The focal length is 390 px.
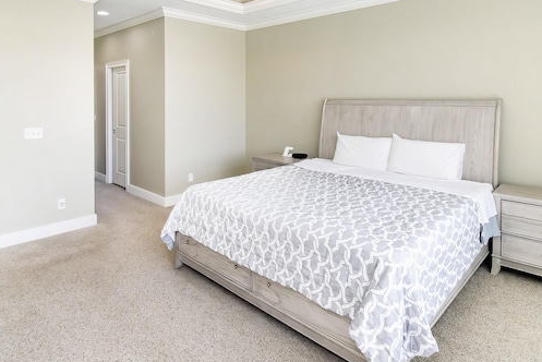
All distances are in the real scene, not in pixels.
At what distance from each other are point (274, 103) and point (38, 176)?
322 centimetres

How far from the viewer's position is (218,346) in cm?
233

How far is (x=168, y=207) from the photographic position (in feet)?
17.7

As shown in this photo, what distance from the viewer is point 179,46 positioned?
5232 millimetres

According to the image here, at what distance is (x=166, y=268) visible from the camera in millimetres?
3414

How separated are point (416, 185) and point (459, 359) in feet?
5.03

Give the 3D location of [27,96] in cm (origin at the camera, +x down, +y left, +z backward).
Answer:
(-85, 246, -390)

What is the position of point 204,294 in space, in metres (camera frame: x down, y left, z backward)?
(0.88, 0.51, -2.95)

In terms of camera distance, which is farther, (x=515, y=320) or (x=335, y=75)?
(x=335, y=75)

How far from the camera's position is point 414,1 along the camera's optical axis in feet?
13.5

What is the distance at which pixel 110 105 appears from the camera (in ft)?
21.7

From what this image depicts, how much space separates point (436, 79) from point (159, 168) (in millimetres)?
3671

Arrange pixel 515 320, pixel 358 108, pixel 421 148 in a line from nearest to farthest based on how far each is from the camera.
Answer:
pixel 515 320, pixel 421 148, pixel 358 108

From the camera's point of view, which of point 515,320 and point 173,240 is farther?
point 173,240

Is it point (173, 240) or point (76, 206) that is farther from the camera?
point (76, 206)

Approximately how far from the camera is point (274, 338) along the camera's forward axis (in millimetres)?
2417

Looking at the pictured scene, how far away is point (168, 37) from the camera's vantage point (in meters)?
5.10

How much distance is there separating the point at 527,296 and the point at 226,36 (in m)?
4.93

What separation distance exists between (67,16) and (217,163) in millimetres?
2710

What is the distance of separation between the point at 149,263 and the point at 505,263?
311 centimetres

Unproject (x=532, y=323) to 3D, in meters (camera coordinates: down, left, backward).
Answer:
(0.96, -1.76, -2.61)

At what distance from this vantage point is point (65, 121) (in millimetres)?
4252

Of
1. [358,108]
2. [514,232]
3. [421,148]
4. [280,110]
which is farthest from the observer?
[280,110]
